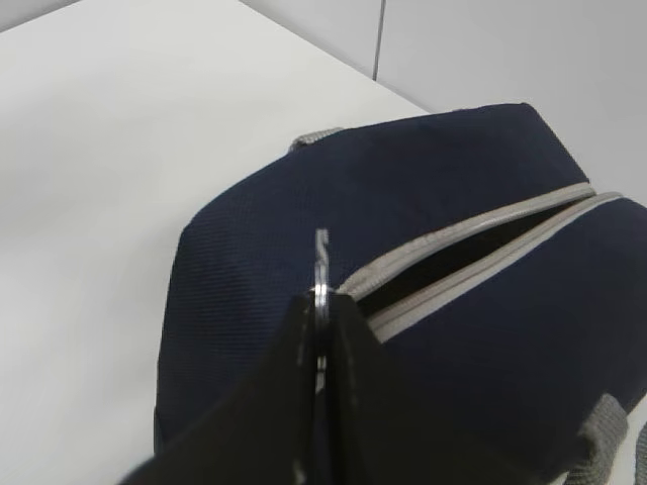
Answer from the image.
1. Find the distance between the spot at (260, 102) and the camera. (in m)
0.581 m
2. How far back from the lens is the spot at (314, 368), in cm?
9.1 cm
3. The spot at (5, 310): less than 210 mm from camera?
no
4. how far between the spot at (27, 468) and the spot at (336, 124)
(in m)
0.411 m
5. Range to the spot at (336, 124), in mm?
555 mm
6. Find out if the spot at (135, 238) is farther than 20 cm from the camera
yes
